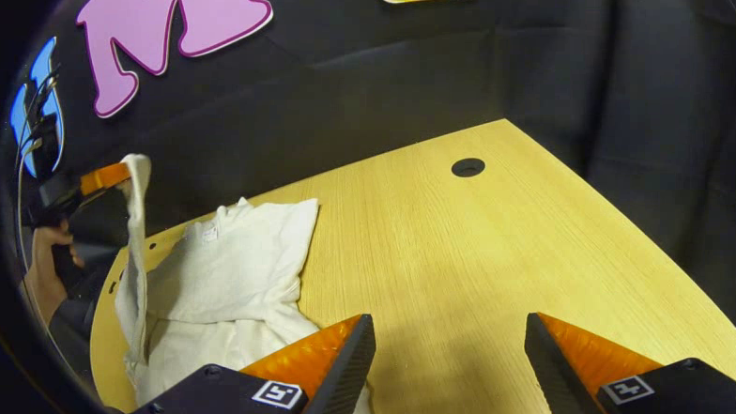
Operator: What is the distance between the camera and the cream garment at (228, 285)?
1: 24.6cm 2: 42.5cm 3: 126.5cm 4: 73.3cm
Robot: 2
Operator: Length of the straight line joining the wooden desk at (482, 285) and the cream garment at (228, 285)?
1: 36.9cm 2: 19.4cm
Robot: 1
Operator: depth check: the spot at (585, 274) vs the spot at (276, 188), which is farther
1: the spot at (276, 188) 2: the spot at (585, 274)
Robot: 1
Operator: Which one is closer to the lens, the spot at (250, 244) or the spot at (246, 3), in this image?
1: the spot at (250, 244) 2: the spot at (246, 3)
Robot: 2
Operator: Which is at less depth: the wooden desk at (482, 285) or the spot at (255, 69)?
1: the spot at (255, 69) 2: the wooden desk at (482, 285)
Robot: 2
